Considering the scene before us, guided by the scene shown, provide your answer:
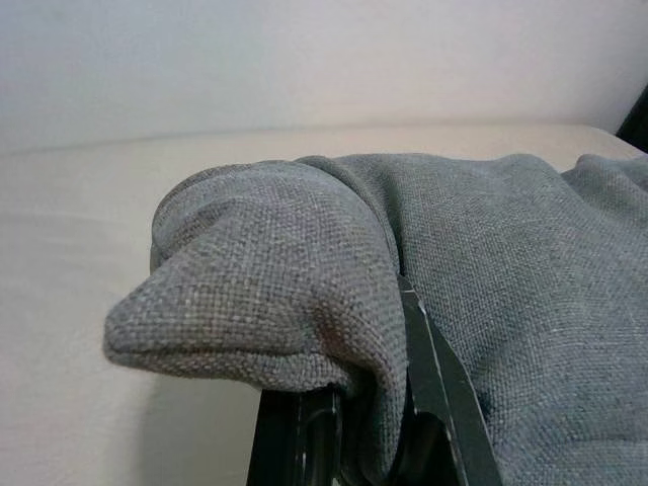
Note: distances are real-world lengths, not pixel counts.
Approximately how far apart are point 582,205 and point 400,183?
53 millimetres

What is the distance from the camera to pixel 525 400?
7.3cm

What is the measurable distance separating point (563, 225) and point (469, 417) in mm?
65

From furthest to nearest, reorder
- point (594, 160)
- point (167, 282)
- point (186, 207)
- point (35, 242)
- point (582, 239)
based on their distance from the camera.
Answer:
1. point (35, 242)
2. point (594, 160)
3. point (582, 239)
4. point (186, 207)
5. point (167, 282)

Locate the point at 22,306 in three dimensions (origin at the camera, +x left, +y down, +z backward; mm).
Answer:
(358, 76, -492)

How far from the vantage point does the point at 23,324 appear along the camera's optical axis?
470mm

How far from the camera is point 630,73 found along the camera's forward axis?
1029 millimetres

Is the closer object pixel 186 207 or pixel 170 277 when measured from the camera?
pixel 170 277

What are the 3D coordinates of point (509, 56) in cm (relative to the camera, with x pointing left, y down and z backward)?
(-42.2, -42.2, -93.1)

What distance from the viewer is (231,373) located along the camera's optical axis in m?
0.06

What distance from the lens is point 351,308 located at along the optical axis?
60 millimetres

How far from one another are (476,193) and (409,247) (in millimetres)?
30

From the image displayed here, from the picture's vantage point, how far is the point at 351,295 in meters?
0.06

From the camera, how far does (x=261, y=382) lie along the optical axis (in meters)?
0.06

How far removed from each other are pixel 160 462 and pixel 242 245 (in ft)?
1.24

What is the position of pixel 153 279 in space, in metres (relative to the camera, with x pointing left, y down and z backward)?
(0.025, 0.006, -0.062)

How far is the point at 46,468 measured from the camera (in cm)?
35.7

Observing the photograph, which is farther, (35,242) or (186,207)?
(35,242)

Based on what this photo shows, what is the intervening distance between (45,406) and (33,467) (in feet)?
0.19

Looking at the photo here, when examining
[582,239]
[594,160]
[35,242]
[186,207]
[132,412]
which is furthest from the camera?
[35,242]

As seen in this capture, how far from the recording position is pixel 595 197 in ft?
0.42

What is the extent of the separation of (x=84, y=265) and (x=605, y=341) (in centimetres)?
59.3

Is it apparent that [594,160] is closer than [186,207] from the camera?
No
